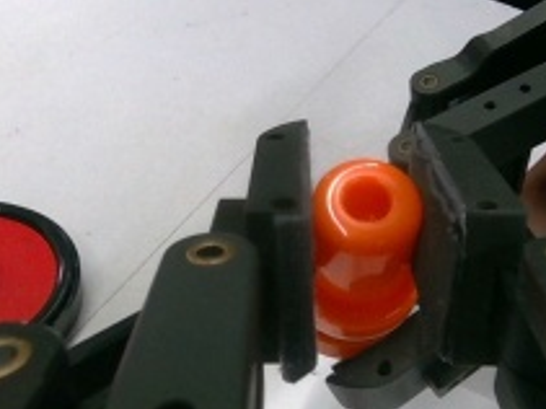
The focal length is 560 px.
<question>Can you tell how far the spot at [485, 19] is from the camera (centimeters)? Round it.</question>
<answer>41 centimeters</answer>
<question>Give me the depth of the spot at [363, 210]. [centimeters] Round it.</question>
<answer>10 centimeters</answer>
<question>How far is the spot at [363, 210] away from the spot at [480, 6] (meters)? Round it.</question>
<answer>0.38 meters</answer>
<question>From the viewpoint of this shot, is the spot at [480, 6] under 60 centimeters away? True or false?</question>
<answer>true</answer>
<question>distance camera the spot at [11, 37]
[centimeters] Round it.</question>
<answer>30 centimeters</answer>
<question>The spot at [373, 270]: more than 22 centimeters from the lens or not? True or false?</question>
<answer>false</answer>
